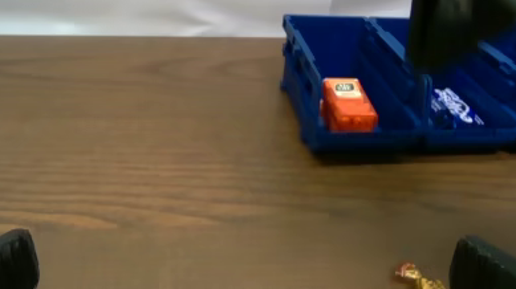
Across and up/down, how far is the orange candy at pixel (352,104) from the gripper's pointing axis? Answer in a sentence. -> Aligning the claw with the orange candy at pixel (352,104) in gripper coordinates takes 9.0 centimeters to the right and 10.6 centimeters down.
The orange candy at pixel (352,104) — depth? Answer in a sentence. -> I'd say 39.9 centimeters.
